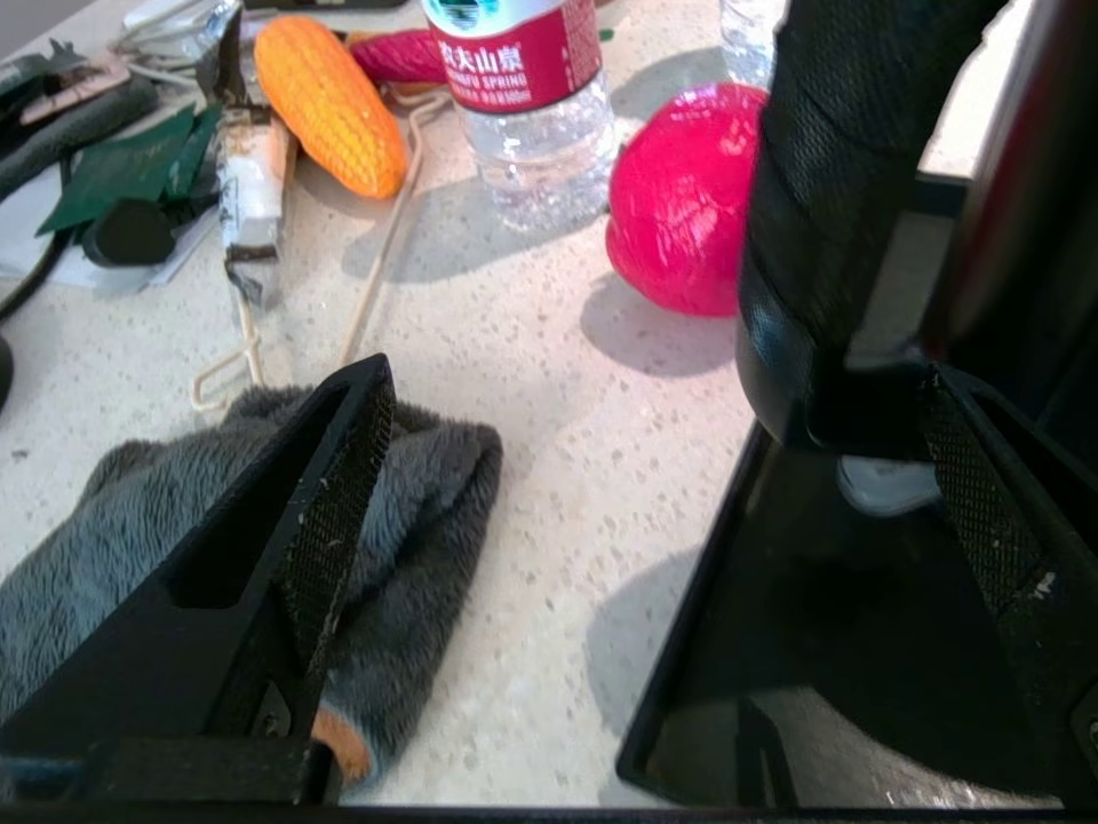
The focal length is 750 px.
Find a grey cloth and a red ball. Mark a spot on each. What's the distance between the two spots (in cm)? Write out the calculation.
Grey cloth: at (154, 484), depth ~ 21.8 cm
Red ball: at (683, 167), depth ~ 23.7 cm
Offset across the image ~ 18.6 cm
Depth offset = 23.7 - 21.8 = 1.9 cm
Total distance = sqrt(offset across the image**2 + depth offset**2) = sqrt(18.6**2 + 1.9**2) = 18.7 cm
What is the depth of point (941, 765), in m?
0.18
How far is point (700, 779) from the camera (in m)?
0.19
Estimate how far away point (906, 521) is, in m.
0.22
